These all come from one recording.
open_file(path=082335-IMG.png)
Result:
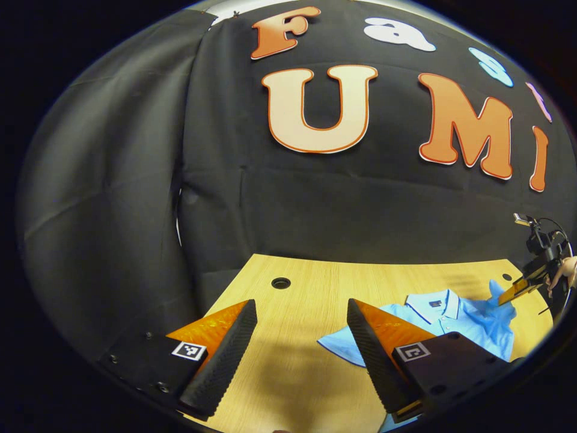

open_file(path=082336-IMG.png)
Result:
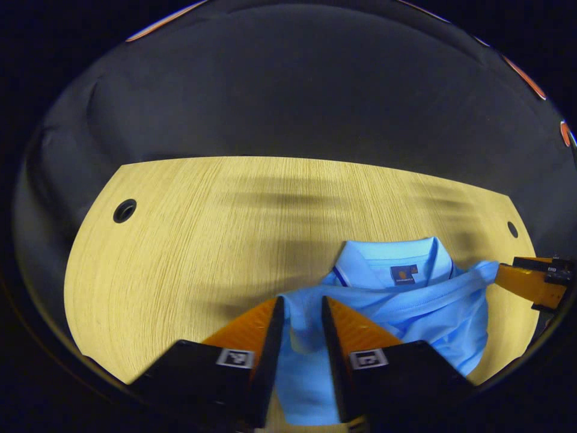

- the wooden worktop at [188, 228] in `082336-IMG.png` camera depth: 274 mm.
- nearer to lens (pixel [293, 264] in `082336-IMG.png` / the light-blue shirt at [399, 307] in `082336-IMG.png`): The light-blue shirt at [399, 307] in `082336-IMG.png`.
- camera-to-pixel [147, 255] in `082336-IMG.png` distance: 241 mm.
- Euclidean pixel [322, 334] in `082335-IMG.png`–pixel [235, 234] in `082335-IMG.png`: 441 mm.
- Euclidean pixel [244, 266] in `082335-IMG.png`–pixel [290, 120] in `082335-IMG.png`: 529 mm.
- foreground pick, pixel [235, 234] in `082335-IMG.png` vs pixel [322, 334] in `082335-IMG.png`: Pixel [322, 334] in `082335-IMG.png`.
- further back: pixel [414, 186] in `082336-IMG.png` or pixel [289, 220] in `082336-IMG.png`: Pixel [414, 186] in `082336-IMG.png`.
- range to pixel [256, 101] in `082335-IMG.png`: 502 mm.
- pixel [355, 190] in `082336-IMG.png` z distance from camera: 319 mm.
